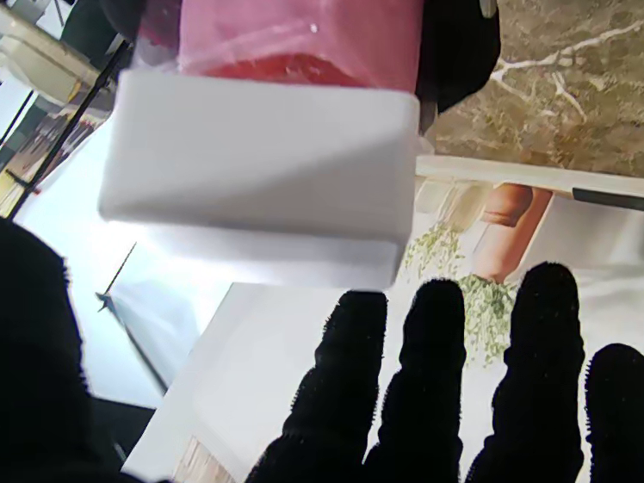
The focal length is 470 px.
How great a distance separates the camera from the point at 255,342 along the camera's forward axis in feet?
3.363

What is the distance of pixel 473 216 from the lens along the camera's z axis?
74.8 centimetres

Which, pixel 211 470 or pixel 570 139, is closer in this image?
pixel 570 139

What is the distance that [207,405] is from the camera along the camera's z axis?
1.045 m

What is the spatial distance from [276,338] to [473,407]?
47.0 centimetres

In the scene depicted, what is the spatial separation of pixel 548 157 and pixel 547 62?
17.7cm

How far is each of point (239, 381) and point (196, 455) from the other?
17.6 cm

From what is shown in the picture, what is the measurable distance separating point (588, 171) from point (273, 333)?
0.676m

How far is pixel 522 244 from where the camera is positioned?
663 mm

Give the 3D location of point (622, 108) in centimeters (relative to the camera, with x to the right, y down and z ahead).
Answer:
(27.4, -12.2, 41.0)

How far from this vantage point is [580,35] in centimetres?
36.5

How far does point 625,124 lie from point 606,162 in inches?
3.17

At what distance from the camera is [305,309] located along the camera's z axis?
3.115 feet

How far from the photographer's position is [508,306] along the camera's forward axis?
0.636 m

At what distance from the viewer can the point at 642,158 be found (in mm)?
461

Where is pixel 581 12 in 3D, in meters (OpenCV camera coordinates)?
(0.194, -0.171, 0.344)

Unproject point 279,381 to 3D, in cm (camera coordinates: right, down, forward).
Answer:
(-8.0, 27.1, 90.4)

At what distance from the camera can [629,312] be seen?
51.9 centimetres

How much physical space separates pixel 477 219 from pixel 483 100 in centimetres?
25.4
